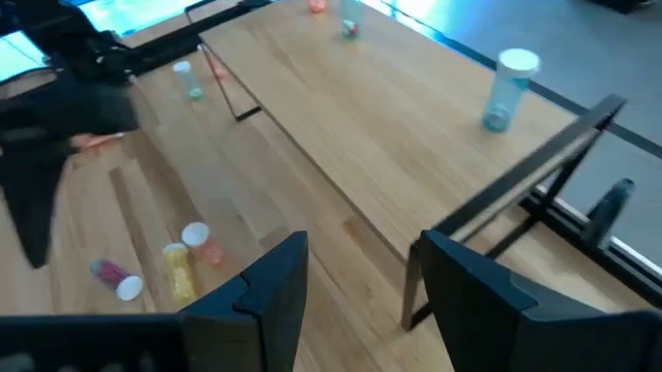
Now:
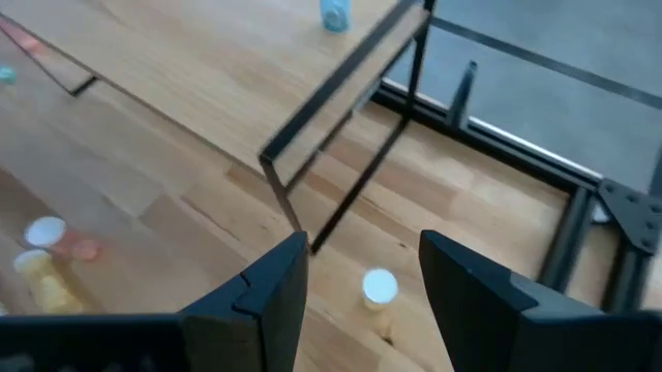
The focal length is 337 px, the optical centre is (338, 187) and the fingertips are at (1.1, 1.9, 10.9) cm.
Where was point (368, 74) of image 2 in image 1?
[524, 185]
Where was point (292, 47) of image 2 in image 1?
[449, 137]
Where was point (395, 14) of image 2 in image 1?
[570, 134]
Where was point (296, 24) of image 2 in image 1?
[456, 116]
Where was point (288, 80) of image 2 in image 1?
[440, 169]
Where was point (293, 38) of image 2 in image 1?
[451, 129]
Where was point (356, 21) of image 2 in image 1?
[517, 126]
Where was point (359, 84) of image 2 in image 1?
[514, 192]
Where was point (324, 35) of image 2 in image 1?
[481, 132]
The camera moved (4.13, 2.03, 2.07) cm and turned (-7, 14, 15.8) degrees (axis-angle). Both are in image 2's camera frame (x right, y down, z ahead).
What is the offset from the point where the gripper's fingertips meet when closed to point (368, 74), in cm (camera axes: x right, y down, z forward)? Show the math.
In image 1: (524, 185)
Lens distortion: small
With the camera's turn undone = (524, 185) rotated by (7, -14, -15.8) degrees = (418, 110)
Parallax in x = 418 - 368 = 50 px
Pixels from centre = 418 - 338 = 80 px
Depth = (focal length * move right - pixels from centre * move ahead) / parallax = (337 * 4.13 - 80 * 2.07) / 50 = (1391.81 - 165.6) / 50 = 1226.21 / 50 = 24.5 cm
Right of the camera = (x - centre x) * depth / focal length = (368 - 338) * 24.5 / 337 = 2.2 cm
Down from the camera = (y - centre y) * depth / focal length = (74 - 187) * 24.5 / 337 = -8.2 cm
Offset = (right, down, depth) - fingertips = (2.2, -8.2, 24.5) - (1.1, 1.9, 10.9) = (1.1, -10.1, 13.6) cm
Would the fingertips close on that exact spot? no
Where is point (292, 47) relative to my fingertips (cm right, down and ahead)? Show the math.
In image 1: (449, 137)
Lens distortion: small
With the camera's turn undone = (449, 137) rotated by (7, -14, -15.8) degrees = (343, 80)
Parallax in x = 343 - 292 = 51 px
Pixels from centre = 343 - 338 = 5 px
Depth = (focal length * move right - pixels from centre * move ahead) / parallax = (337 * 4.13 - 5 * 2.07) / 51 = (1391.81 - 10.35) / 51 = 1381.46 / 51 = 27.1 cm
Right of the camera = (x - centre x) * depth / focal length = (292 - 338) * 27.1 / 337 = -3.7 cm
Down from the camera = (y - centre y) * depth / focal length = (47 - 187) * 27.1 / 337 = -11.3 cm
Offset = (right, down, depth) - fingertips = (-3.7, -11.3, 27.1) - (1.1, 1.9, 10.9) = (-4.8, -13.2, 16.2) cm
Would the fingertips close on that exact spot? no
